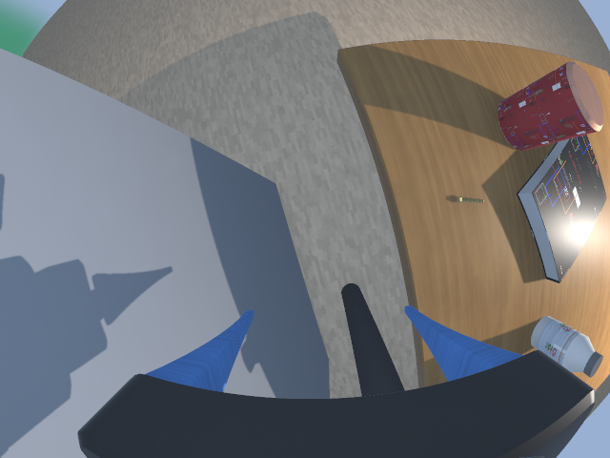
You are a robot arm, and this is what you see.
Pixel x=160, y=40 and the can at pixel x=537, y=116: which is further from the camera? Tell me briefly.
Probably pixel x=160, y=40.
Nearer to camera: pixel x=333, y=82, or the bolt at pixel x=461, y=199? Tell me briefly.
Looks like the bolt at pixel x=461, y=199.
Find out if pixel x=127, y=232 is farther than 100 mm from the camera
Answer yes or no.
yes
